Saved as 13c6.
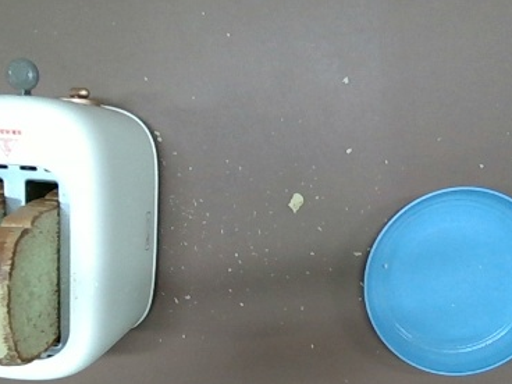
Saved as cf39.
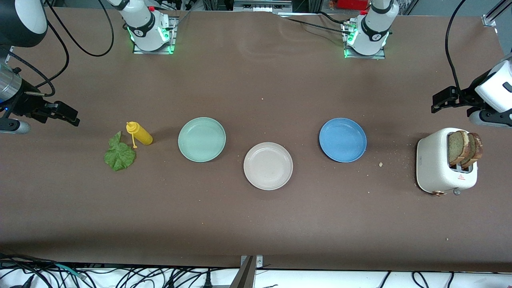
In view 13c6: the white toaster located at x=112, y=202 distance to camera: 43.4 cm
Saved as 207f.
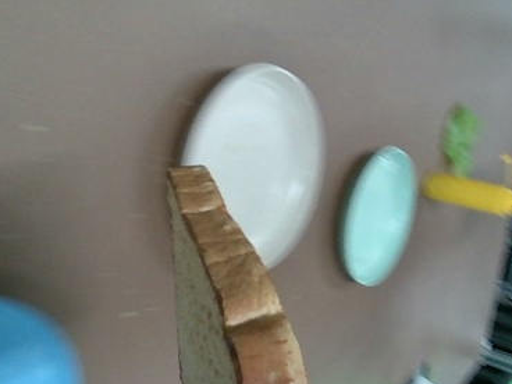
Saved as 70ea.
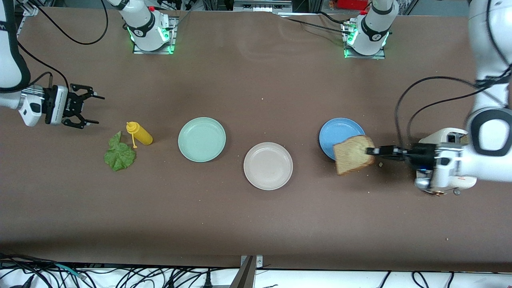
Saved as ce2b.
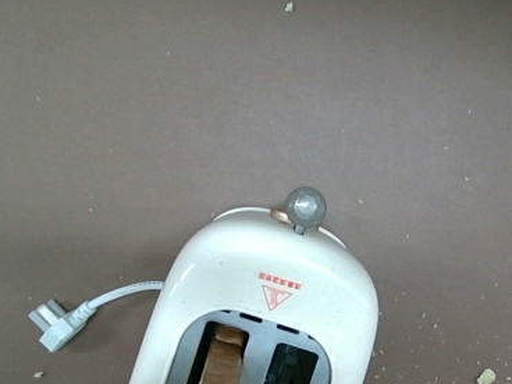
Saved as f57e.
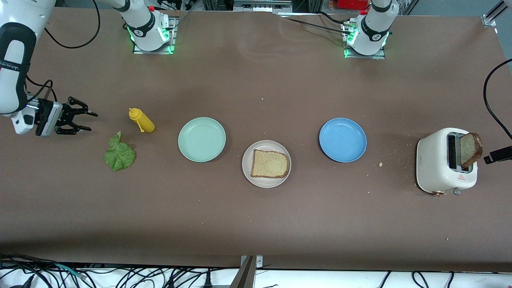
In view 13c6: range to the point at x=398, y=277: 54.9 cm
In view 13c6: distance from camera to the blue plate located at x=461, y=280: 54.5 cm
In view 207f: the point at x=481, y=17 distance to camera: 102.5 cm
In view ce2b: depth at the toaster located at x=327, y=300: 29.2 cm
